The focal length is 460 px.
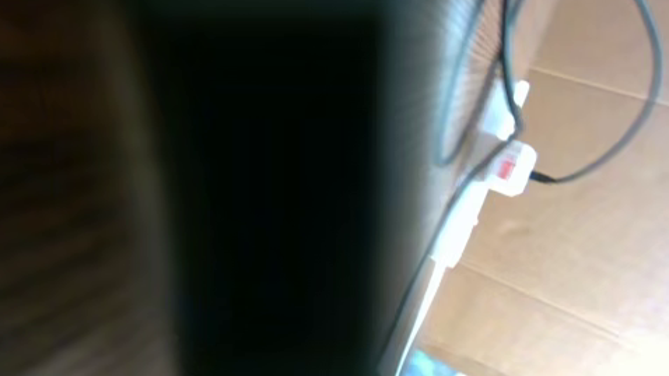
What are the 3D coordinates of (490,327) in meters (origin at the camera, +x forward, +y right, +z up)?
(0.925, 0.310, -0.280)

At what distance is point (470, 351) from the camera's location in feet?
3.116

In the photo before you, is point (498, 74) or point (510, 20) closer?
point (510, 20)

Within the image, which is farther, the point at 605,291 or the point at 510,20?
the point at 605,291

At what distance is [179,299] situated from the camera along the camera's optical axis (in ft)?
0.319

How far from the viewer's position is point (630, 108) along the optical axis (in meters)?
0.779

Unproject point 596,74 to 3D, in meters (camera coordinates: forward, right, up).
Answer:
(0.784, 0.437, 0.189)

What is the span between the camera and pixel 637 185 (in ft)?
2.595

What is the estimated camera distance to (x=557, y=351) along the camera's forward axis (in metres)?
0.892

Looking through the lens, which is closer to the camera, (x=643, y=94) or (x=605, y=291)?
(x=643, y=94)

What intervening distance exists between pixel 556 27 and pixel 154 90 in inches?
33.85

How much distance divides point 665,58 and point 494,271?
0.450 meters

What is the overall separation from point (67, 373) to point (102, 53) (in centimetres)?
5.6

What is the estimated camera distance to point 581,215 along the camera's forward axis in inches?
32.61

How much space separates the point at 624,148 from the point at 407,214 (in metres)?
0.669

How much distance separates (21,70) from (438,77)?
8.07 inches

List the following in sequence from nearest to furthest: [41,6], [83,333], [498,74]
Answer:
1. [41,6]
2. [83,333]
3. [498,74]

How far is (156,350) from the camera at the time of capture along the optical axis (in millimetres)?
96

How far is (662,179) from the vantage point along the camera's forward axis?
2.555 ft

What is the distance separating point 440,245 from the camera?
19.11 inches

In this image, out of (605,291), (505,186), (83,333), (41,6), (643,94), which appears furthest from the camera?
(605,291)

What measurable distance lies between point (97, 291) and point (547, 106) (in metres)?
0.861

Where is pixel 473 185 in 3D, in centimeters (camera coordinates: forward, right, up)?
(48.6, 14.5, 0.3)
